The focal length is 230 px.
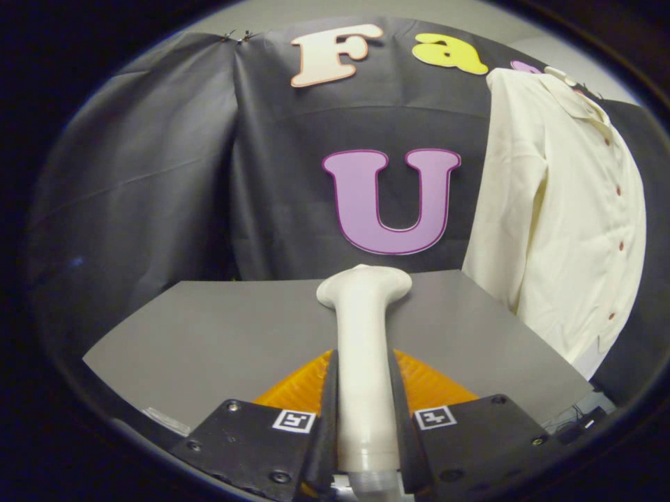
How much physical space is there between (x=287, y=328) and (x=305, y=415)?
17.4 cm

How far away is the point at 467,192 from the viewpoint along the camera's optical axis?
0.47 meters

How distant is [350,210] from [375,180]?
0.10 m

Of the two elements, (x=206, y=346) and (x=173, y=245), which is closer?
(x=206, y=346)

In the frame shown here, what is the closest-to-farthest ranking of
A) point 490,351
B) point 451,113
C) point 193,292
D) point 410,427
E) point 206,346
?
point 410,427
point 490,351
point 206,346
point 193,292
point 451,113

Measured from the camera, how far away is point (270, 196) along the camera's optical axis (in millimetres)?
535

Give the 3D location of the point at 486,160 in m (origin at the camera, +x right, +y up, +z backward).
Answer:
(0.190, 0.140, -0.228)

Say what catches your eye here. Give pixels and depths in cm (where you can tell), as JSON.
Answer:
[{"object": "grey table", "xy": [209, 335], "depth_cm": 22.0}, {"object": "cream shirt", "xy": [557, 209], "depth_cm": 15.2}, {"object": "garment steamer", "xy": [363, 348]}]

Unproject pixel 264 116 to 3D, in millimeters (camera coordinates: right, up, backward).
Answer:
(-193, 392, -468)

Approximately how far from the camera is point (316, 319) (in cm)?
24.5

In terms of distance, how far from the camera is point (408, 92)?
1.351 feet

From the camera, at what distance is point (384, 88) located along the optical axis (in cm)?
41.7

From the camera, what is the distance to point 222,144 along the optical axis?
16.29 inches

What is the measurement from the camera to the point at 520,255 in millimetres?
186

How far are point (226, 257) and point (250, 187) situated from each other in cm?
19.5

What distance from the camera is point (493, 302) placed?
0.734 ft

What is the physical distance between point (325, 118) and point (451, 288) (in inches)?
19.75

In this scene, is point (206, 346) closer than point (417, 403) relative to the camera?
No
